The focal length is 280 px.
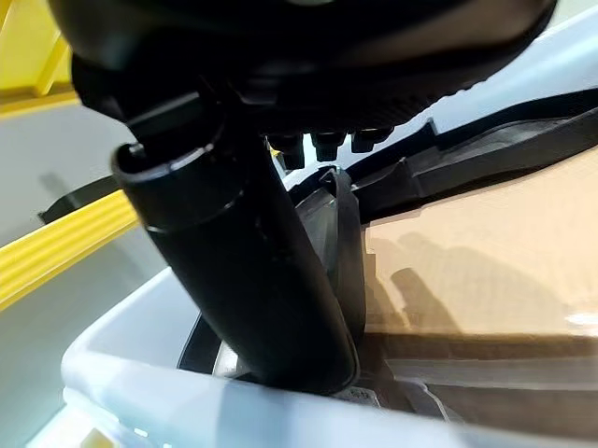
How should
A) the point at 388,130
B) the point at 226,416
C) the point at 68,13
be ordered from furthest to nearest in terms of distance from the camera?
1. the point at 388,130
2. the point at 226,416
3. the point at 68,13

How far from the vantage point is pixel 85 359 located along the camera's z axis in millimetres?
129

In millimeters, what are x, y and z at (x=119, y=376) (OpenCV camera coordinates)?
(-68, 55, 106)

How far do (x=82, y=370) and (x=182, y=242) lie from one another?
11.6 centimetres

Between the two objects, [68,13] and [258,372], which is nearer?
[68,13]

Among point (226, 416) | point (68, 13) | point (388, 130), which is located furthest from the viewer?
point (388, 130)

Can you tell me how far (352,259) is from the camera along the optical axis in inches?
6.12

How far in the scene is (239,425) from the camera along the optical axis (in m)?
0.07

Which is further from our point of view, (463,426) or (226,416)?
(226,416)

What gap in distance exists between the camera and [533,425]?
0.11m

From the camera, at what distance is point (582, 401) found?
4.25 inches

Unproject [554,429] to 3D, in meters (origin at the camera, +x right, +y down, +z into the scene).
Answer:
(0.105, 0.081, 0.111)

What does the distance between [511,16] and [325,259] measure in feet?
0.38

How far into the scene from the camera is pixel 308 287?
0.07 metres

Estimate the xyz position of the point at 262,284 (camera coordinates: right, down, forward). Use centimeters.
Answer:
(-0.8, 1.1, 6.2)

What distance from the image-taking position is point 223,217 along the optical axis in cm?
5.4

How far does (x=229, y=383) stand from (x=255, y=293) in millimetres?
33

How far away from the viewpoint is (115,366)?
0.370 feet

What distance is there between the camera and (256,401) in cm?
6.9

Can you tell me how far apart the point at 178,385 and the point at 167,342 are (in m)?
0.09

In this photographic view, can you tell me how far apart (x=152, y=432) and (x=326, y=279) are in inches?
2.77

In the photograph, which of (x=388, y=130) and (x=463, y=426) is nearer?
(x=463, y=426)

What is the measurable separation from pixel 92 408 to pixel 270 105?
0.442ft
